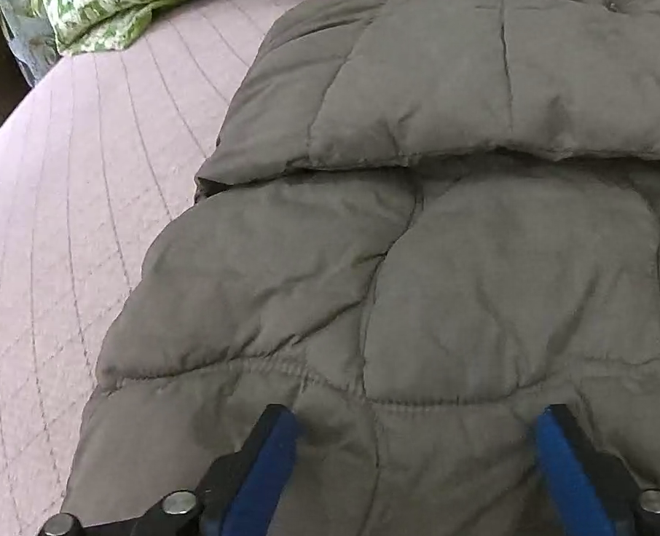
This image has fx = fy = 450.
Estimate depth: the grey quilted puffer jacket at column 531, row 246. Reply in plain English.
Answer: 138 mm.
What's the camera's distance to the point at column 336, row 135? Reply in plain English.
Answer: 166 mm from the camera.
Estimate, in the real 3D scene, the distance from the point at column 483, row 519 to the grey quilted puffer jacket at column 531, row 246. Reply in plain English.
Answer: 89 mm
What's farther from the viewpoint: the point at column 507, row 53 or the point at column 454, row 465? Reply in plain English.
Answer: The farther one is the point at column 507, row 53.
